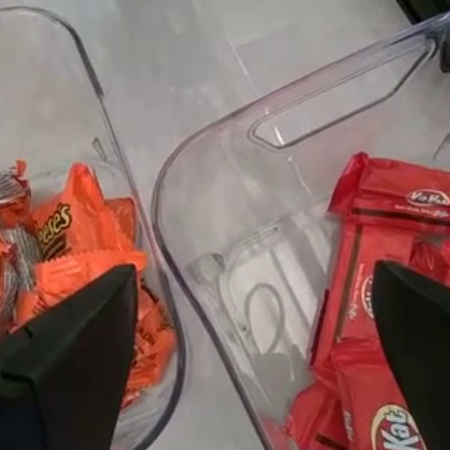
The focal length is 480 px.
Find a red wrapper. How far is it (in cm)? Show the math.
Location: (400, 194)
Opposite edges: (422, 231), (433, 170)
Apparent span = √((433 - 422)² + (231 - 170)²) = 62 px
Real span ≈ 2.9 cm
Depth = focal length · real span / apparent span = 480 · 2.9 / 62 = 22.5 cm
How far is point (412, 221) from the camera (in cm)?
22.7
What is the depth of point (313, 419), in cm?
21.2
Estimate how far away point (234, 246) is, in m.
0.254
